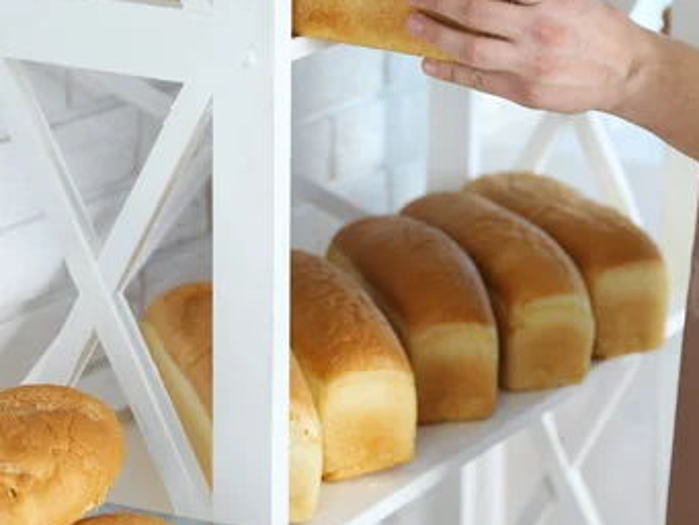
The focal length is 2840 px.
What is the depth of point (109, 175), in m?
2.408
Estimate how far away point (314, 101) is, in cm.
274.4
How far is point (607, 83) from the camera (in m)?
1.921
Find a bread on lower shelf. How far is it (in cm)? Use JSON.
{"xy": [195, 390], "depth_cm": 210.9}
